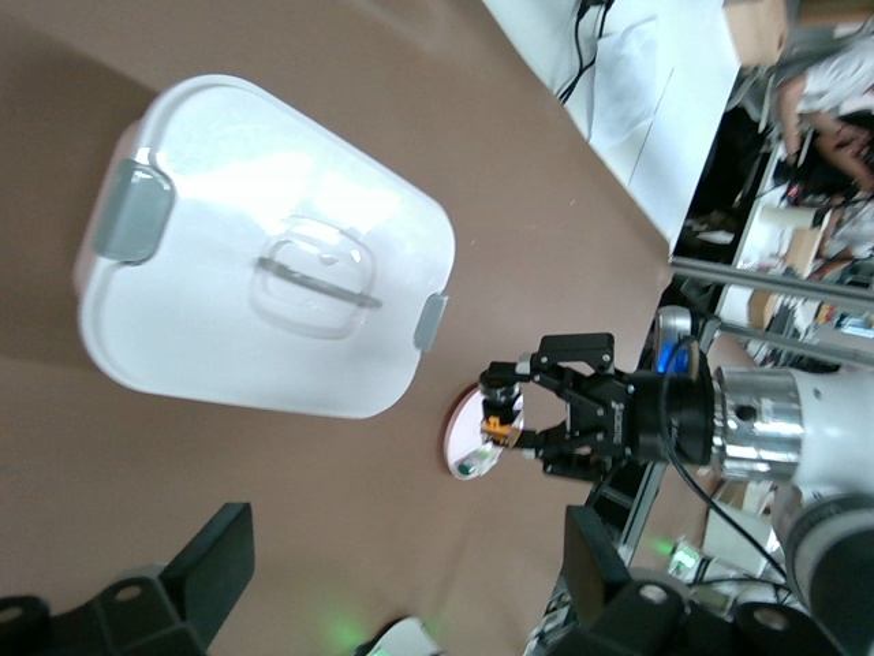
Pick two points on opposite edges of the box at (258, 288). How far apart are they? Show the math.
Physical size ≈ 23.6 cm
Endpoints: (219, 402), (316, 122)
Apparent size = √((316 − 219)² + (402 − 122)²) = 296 px
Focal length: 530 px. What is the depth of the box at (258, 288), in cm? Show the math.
Depth = focal length × physical size ÷ apparent size = 530 × 23.6 ÷ 296 = 42.3 cm
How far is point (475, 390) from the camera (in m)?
0.923
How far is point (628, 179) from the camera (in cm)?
114.1
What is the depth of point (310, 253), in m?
0.444
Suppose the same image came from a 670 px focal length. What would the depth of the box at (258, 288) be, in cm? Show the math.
Depth = focal length × physical size ÷ apparent size = 670 × 23.6 ÷ 296 = 53.4 cm
